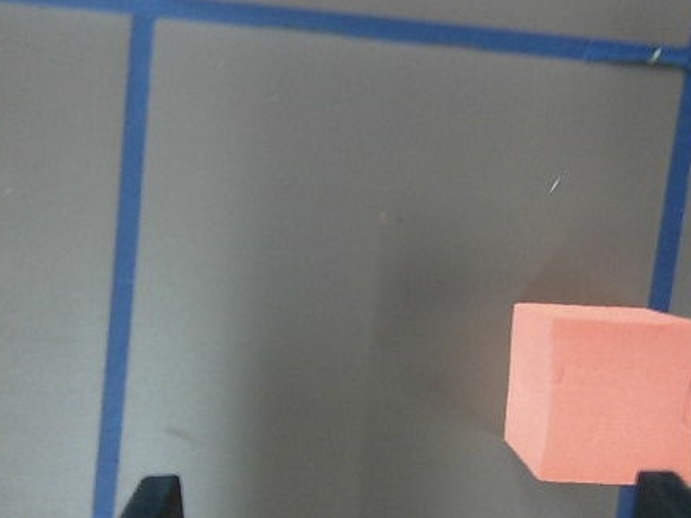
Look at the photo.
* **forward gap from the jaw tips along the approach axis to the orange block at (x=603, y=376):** 12.3 centimetres
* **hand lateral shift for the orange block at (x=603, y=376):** right 8.0 centimetres
